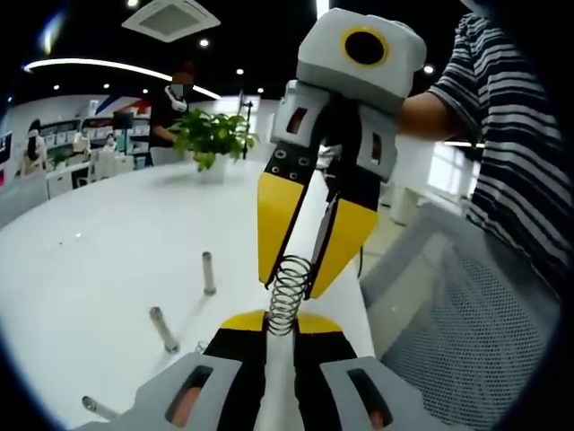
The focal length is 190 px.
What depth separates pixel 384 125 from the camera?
0.333 ft

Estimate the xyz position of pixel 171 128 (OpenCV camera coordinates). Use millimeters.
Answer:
(-459, -379, 602)

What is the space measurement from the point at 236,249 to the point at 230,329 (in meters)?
0.252

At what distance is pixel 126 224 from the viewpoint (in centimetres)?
32.4

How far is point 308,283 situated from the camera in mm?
80

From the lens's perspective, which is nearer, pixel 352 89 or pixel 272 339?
pixel 352 89

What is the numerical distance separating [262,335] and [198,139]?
0.783 m

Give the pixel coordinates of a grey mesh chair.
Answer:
(466, 306)

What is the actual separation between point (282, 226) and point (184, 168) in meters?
1.224

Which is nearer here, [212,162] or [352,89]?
[352,89]

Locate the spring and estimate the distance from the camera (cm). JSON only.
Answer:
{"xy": [287, 294], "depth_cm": 8.5}

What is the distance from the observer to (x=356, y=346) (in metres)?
0.168

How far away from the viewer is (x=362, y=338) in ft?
0.586

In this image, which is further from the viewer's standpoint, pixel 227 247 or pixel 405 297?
pixel 227 247

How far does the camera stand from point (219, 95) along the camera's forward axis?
401.0 centimetres

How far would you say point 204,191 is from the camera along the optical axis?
2.079ft

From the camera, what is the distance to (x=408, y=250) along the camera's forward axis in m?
0.231

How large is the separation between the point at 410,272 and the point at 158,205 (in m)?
0.604

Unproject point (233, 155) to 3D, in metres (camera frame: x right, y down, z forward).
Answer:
(-0.224, -0.291, 0.771)
